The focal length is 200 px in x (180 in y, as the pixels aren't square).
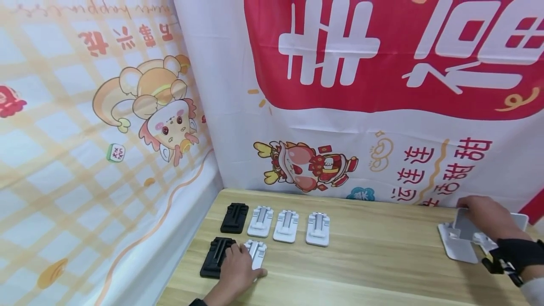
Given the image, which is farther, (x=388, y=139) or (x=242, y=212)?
(x=242, y=212)

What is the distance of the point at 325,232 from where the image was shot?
61.3cm

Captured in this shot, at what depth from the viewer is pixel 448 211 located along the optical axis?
663 millimetres

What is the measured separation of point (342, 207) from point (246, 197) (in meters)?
0.351

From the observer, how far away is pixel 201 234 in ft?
2.082

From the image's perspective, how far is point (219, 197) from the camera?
2.525 feet

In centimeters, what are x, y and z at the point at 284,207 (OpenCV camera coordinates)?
(2.8, 21.5, 71.8)

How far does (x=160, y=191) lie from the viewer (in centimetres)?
55.5

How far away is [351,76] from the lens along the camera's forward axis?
475 mm

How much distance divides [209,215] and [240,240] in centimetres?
15.2

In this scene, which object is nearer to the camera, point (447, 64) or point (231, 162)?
point (447, 64)

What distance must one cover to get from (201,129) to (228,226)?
0.372m

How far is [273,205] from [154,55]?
1.944 feet

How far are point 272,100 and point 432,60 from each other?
0.378 m

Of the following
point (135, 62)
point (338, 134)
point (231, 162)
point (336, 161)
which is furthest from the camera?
point (231, 162)

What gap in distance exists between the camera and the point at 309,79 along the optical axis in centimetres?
49.9

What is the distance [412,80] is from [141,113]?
63.2 centimetres

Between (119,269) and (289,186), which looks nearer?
(119,269)

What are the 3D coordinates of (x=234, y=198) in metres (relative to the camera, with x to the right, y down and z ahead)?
(-0.156, 0.191, 0.761)

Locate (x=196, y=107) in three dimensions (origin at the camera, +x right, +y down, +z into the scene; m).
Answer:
(-0.259, -0.164, 0.659)

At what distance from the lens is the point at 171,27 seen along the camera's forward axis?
51.6cm

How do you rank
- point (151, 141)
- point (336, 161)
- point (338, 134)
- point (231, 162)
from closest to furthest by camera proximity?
point (151, 141) < point (338, 134) < point (336, 161) < point (231, 162)

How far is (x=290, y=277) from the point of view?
51.9 centimetres
